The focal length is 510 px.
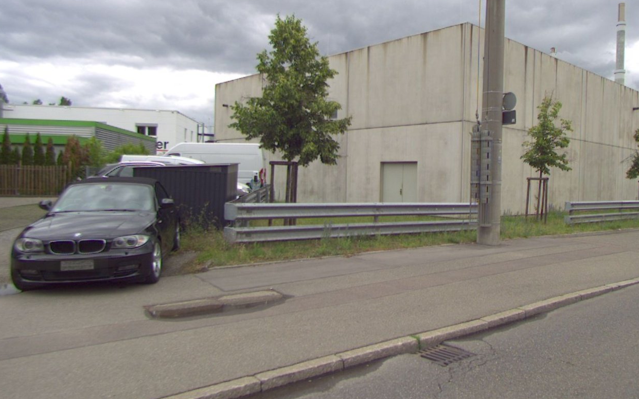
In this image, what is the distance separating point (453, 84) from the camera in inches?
768

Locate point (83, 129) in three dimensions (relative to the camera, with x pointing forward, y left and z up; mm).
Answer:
(31035, 13509, 3902)

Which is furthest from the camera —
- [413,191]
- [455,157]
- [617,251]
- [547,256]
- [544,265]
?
[413,191]

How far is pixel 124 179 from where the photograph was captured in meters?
8.58

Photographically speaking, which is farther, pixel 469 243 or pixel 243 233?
pixel 469 243

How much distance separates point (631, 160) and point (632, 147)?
77 cm

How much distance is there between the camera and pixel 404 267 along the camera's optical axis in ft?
28.3

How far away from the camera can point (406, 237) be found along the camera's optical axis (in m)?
11.8

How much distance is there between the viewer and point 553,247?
11095 mm

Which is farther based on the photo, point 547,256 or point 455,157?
point 455,157

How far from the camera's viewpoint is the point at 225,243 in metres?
9.71

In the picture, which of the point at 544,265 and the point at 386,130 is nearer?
the point at 544,265

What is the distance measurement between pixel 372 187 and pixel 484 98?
11.8 m

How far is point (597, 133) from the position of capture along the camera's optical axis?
26.6 meters

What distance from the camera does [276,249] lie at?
9.83 metres

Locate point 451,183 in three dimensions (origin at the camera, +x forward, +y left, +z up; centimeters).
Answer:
(1965, -523, 62)

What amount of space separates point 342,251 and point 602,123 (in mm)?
23566

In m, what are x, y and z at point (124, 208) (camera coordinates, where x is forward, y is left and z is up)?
(7.84, 2.83, -0.12)

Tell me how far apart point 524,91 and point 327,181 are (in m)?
10.1

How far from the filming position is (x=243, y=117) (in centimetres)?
1207

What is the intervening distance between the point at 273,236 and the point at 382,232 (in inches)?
113

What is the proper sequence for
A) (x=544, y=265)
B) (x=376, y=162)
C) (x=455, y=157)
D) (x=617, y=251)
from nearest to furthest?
(x=544, y=265), (x=617, y=251), (x=455, y=157), (x=376, y=162)

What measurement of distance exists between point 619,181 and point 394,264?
85.8 feet
